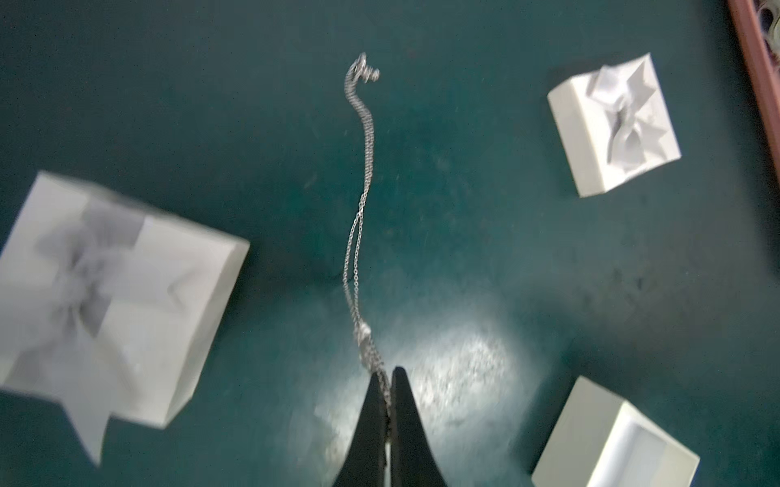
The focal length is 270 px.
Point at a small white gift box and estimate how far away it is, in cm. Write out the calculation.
Pixel: (607, 105)
Edges: (597, 71), (631, 178)
Apparent span = √((631 - 597)² + (178 - 71)²) = 112 px
Physical span ≈ 7.0 cm
Depth = focal length × physical span / apparent span = 270 × 7.0 / 112 = 16.9 cm
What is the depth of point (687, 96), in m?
0.226
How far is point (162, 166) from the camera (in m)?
0.144
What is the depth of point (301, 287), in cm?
15.6
